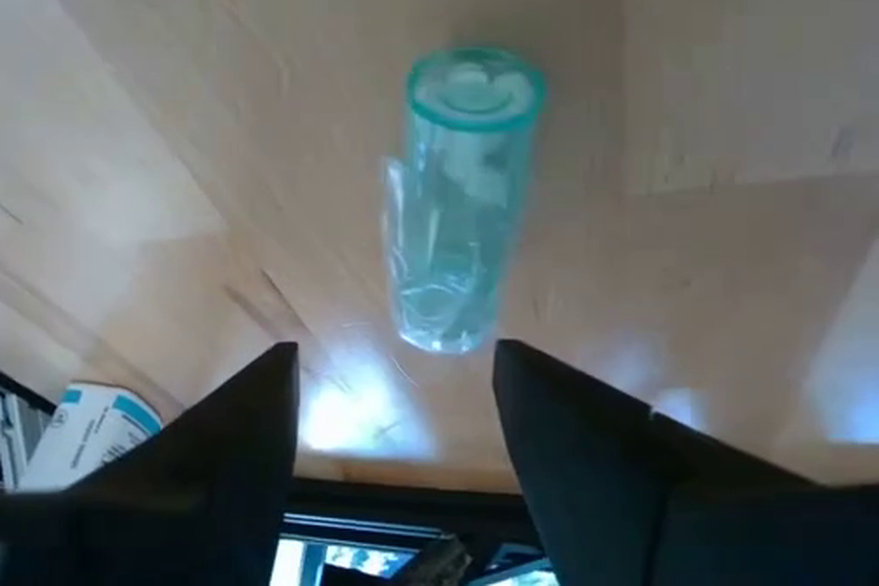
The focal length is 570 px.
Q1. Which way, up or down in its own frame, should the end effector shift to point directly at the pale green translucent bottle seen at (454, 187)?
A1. Up

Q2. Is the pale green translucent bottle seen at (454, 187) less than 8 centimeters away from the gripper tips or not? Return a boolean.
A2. True

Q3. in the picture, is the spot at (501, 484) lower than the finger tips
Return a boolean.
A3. True

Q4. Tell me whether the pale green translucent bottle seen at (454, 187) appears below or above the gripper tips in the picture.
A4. Above

